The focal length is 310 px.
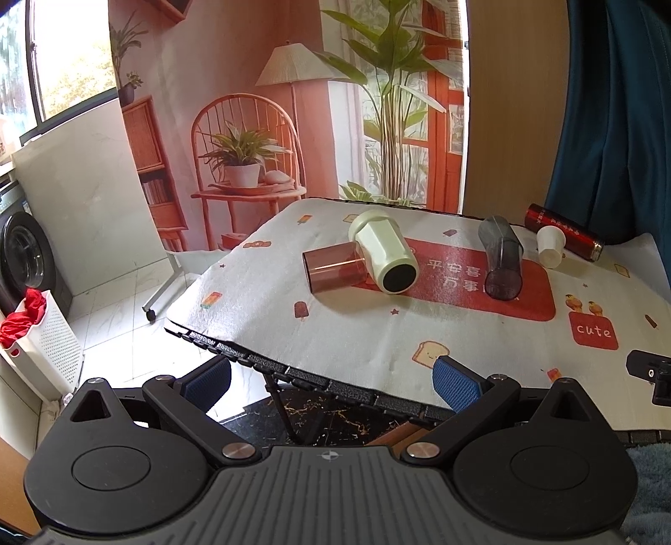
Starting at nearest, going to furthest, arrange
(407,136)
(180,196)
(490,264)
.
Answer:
(490,264) < (407,136) < (180,196)

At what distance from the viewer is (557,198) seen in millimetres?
564

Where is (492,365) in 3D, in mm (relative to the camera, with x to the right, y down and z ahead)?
(209, 105, 359)

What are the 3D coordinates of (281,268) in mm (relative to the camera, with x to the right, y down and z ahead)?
(-91, -28, 570)

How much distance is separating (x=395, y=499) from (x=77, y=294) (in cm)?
215.0

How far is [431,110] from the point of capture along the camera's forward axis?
745mm

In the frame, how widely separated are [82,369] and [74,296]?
746mm

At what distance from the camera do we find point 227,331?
1.485 ft

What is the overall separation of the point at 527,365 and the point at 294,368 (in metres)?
0.311

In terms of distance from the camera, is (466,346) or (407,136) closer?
(466,346)

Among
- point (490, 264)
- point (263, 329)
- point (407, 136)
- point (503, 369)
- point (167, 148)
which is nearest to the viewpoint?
point (503, 369)

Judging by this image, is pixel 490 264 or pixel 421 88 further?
pixel 421 88

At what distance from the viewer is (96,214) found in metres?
1.344

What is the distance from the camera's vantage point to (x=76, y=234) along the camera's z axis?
4.365ft

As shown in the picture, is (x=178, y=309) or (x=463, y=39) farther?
(x=463, y=39)

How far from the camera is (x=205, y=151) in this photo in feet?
3.186

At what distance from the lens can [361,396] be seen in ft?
1.152

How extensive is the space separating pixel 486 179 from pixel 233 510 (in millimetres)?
958

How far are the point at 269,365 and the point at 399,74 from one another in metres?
0.789

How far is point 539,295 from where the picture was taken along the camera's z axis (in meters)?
0.450

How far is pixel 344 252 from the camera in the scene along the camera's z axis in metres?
0.492

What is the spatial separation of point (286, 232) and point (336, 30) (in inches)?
23.19

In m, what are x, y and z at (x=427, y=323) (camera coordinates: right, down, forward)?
(0.138, 0.056, 0.432)
